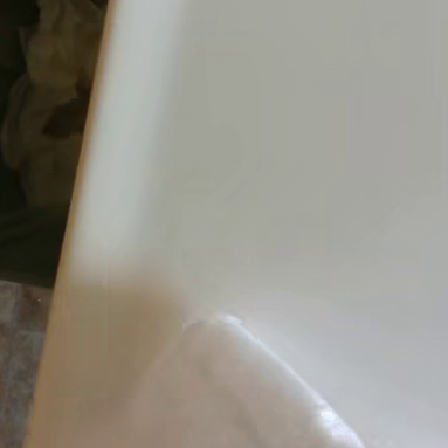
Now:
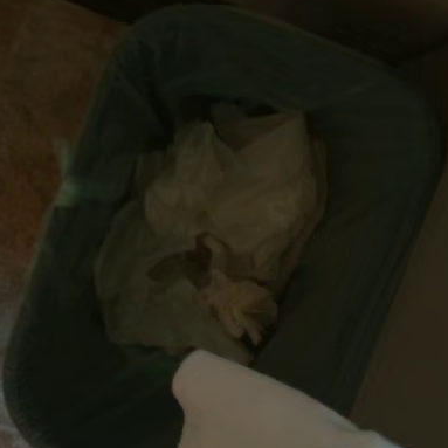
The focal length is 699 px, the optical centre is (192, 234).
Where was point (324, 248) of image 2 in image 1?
hidden
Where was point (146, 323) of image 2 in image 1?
[56, 184]
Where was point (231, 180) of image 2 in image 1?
[96, 29]
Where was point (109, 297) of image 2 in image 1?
[19, 165]
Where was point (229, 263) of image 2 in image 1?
hidden
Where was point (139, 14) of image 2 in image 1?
out of view
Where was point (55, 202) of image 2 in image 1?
out of view
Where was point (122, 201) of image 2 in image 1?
[13, 73]
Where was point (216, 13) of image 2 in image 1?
out of view
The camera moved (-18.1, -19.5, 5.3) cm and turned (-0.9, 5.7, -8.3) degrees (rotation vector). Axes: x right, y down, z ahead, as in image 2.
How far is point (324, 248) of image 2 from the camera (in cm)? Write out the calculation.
In image 1: hidden, so can't triangulate
Depth by eye ≈ 66.1 cm
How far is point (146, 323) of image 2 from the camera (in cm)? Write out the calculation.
In image 1: (56, 184)
Lens distortion: small
Corrected for the turn = (56, 184) rotated by (0.9, -5.7, 8.3) degrees = (-8, 147)
Shift in y = 147 − 323 = -176 px
Pixels from centre = 147 − 234 = -87 px
Depth = (focal length × move down − pixels from centre × move ahead) ÷ shift = (699 × (-19.5) − (-87) × 5.3) ÷ (-176) = (-13630.5 − (-461.1)) ÷ (-176) = -13169.4 ÷ (-176) = 74.8 cm
